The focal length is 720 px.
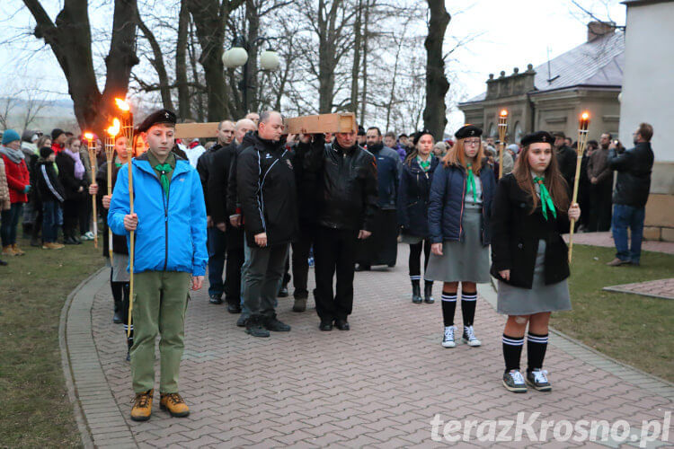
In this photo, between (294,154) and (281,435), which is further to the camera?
(294,154)

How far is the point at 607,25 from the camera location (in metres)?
20.5

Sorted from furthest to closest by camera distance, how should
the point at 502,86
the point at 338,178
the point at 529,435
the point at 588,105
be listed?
1. the point at 502,86
2. the point at 588,105
3. the point at 338,178
4. the point at 529,435

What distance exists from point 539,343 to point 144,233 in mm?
3129

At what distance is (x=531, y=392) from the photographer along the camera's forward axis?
5613mm

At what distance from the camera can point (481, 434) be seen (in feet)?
15.5

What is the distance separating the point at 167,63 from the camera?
86.0ft

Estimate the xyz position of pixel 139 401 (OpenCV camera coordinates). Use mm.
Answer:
(-1364, 1227, 4953)

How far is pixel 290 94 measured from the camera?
34125 millimetres

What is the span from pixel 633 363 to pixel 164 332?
4.14 meters

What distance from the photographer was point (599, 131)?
4509 centimetres

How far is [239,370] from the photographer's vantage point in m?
6.14

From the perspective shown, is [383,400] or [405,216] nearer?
[383,400]

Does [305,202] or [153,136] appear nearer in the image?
[153,136]

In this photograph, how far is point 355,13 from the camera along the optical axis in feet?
106

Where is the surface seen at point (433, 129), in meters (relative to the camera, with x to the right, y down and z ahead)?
(2.68, -2.63, 19.84)

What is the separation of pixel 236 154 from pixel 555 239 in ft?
12.1

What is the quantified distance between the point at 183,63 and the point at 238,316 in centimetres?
1478

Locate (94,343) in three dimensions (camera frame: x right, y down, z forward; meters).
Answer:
(-2.35, 1.16, 6.96)

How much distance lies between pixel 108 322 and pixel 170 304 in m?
3.16

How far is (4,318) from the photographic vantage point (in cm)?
800

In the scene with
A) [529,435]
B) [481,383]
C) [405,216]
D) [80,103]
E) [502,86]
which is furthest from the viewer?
[502,86]

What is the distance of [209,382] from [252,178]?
2.21 m
